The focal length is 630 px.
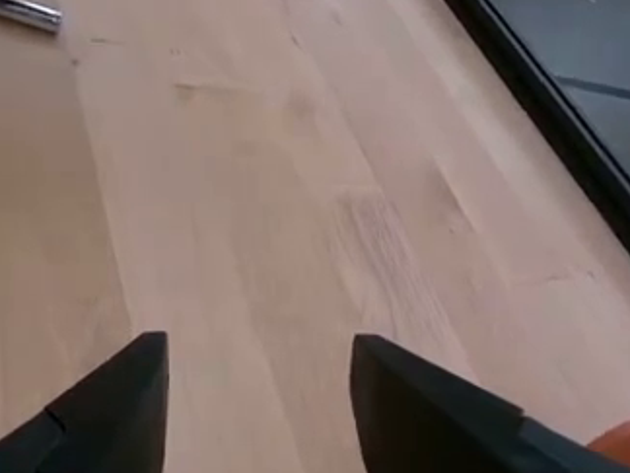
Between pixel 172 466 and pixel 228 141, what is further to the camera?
pixel 228 141

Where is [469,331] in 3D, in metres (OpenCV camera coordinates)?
(0.060, 0.038, 0.266)

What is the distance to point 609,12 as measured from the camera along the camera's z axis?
3189 mm

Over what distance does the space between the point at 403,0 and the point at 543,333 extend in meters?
0.248

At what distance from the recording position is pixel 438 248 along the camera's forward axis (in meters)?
0.290

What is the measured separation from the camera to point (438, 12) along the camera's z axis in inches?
17.63

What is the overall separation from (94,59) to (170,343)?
0.443ft

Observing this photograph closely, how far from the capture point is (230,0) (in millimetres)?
335

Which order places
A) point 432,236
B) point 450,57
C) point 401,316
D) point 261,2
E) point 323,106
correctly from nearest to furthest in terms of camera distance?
point 401,316, point 432,236, point 323,106, point 261,2, point 450,57

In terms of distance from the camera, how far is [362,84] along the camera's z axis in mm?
346

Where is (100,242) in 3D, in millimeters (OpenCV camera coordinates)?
(-72, 2, 203)

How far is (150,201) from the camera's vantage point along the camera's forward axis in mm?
225

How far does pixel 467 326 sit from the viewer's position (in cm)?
26.8

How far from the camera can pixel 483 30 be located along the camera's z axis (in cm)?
44.2

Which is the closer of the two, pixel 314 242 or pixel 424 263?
pixel 314 242

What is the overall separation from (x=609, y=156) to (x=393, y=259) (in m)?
0.181

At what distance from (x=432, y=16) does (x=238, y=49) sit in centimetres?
18.0

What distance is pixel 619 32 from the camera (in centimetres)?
307.1

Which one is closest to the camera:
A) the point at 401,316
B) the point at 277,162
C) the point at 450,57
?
the point at 401,316

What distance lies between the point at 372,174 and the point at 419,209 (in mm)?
27

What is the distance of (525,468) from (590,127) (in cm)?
36.4

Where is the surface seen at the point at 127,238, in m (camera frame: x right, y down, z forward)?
(-0.065, 0.001, 0.210)
